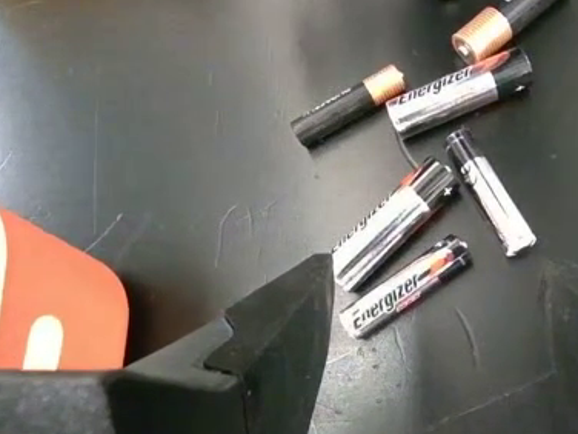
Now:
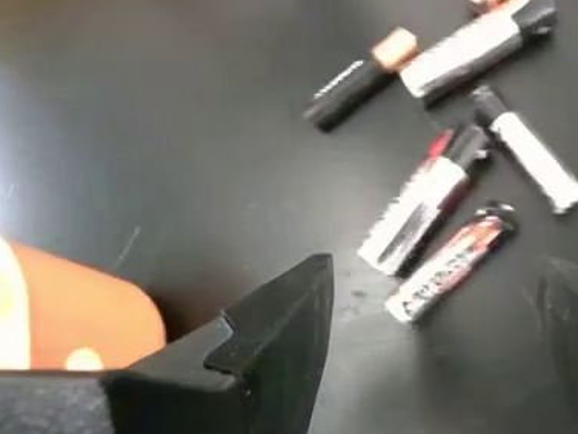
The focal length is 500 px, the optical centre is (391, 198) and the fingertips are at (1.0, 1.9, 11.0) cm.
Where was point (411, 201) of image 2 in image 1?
[378, 224]
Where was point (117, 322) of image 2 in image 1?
[86, 299]
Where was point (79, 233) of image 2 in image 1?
[64, 209]
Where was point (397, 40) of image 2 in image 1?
[387, 77]
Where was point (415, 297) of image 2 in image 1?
[366, 314]
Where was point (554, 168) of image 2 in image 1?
[510, 214]
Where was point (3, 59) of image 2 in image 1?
[24, 38]
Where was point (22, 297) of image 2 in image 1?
[1, 264]
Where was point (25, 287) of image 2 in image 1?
[6, 254]
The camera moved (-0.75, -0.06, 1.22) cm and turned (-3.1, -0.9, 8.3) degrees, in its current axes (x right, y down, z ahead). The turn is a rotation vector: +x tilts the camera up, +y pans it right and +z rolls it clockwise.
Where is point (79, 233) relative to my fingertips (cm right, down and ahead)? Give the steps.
Match in image 1: (64, 209)
Lens distortion: small
Corrected for the turn = (64, 209) rotated by (3.1, 0.9, -8.3) degrees = (79, 228)
Disparity in y = 228 - 233 = -5 px, too small to triangulate
Depth ~ 19.1 cm
Right of the camera ~ -12.1 cm
Down from the camera ~ 1.3 cm
Offset = (right, down, depth) - fingertips = (-12.1, 1.3, 19.1) - (1.0, 1.9, 11.0) = (-13.1, -0.6, 8.1) cm
Between the fingers? no
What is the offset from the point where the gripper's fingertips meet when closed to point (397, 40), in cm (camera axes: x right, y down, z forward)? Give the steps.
Match in image 1: (387, 77)
Lens distortion: small
Corrected for the turn = (387, 77) rotated by (3.1, 0.9, -8.3) degrees = (375, 49)
Disparity in x = 375 - 397 = -22 px
Pixels from centre = 375 - 391 = -16 px
Depth = (focal length * move right - pixels from centre * move ahead) / disparity = (500 * (-0.75) - (-16) * 1.22) / (-22) = (-375 - (-19.52)) / (-22) = -355.48 / (-22) = 16.2 cm
Right of the camera = (x - centre x) * depth / focal length = (397 - 391) * 16.2 / 500 = 0.2 cm
Down from the camera = (y - centre y) * depth / focal length = (40 - 198) * 16.2 / 500 = -5.1 cm
Offset = (right, down, depth) - fingertips = (0.2, -5.1, 16.2) - (1.0, 1.9, 11.0) = (-0.8, -7.0, 5.2) cm
Between the fingers? no
